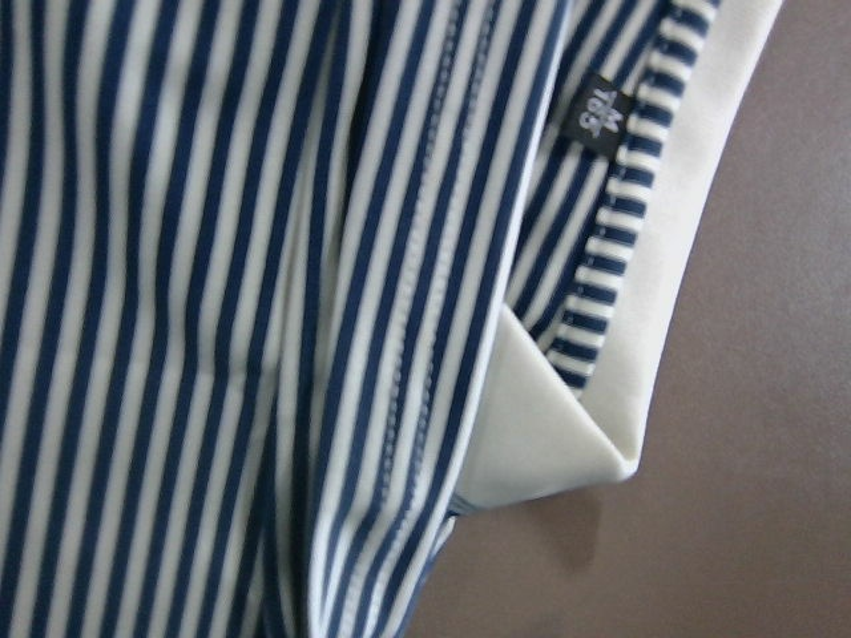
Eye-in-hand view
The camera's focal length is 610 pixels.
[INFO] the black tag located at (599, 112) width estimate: 1.5 centimeters
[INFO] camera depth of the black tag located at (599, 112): 14.6 centimeters
